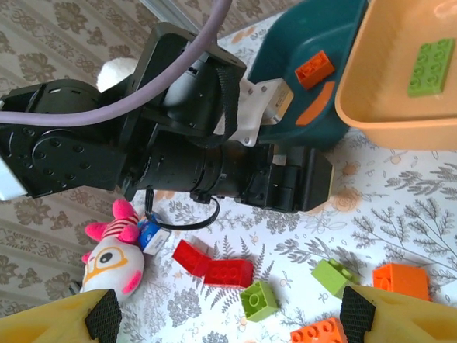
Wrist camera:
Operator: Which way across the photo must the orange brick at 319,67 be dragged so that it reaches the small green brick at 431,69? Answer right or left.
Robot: Right.
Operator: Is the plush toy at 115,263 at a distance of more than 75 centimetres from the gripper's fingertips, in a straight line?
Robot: No.
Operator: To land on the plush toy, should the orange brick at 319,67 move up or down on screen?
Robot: Down.
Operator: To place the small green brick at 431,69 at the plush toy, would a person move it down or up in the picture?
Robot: Down.
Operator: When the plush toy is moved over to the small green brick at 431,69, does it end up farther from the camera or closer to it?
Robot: Closer.
